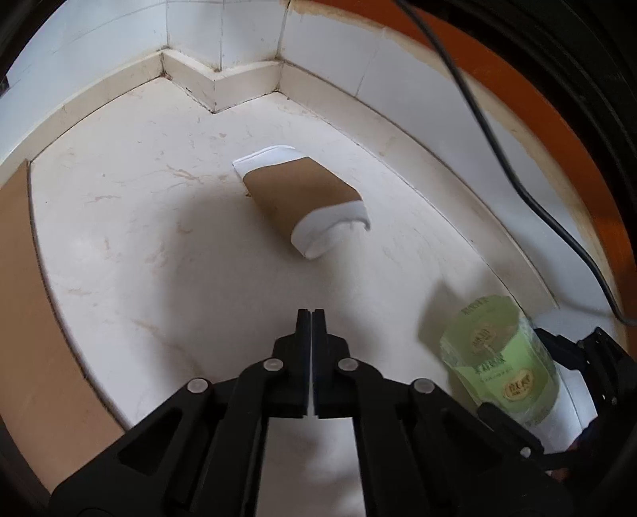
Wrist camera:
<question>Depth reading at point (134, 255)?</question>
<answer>14.8 cm</answer>
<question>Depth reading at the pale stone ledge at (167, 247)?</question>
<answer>15.8 cm</answer>
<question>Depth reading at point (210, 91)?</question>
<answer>21.4 cm</answer>
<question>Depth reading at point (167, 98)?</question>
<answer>23.7 cm</answer>
